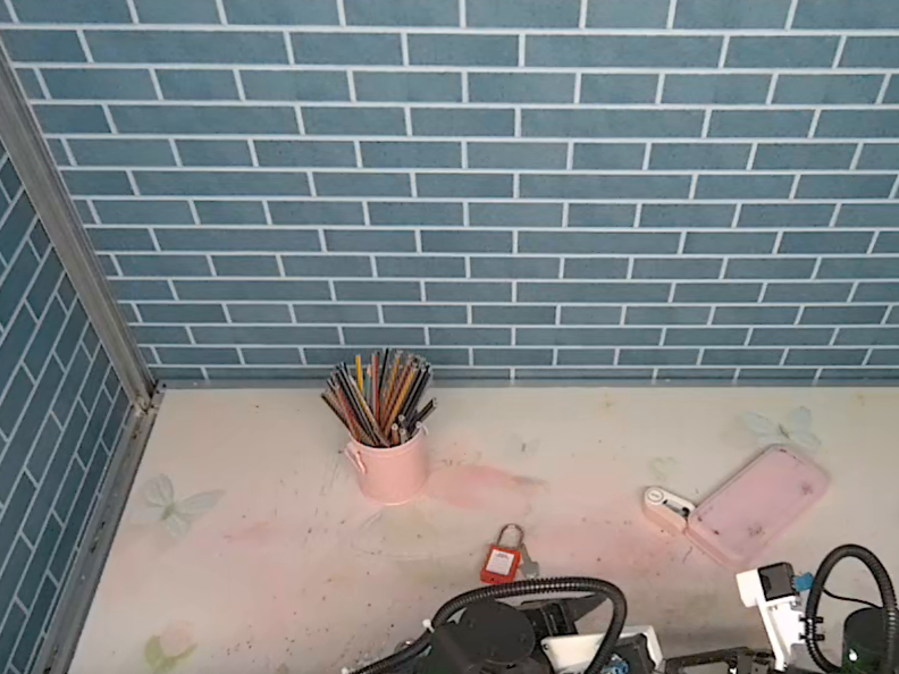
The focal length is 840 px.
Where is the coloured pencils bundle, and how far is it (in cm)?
(383, 397), 105.4 cm
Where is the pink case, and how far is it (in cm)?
(775, 486), 110.2 cm
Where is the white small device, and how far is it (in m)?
(654, 496), 1.080 m
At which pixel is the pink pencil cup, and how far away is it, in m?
(389, 474), 1.043 m
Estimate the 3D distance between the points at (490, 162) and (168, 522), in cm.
61.0
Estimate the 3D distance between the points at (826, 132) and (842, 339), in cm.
34.5
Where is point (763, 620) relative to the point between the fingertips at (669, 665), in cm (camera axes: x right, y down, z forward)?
7.1, -5.3, -5.5
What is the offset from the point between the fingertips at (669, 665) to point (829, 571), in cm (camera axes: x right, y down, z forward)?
11.8, -9.9, -8.1
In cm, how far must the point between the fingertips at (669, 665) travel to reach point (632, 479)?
38.2
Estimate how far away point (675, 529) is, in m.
1.062
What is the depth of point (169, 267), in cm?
111.7
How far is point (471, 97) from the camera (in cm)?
93.4
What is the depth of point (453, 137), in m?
0.970
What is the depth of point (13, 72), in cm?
90.9
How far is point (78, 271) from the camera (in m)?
1.096
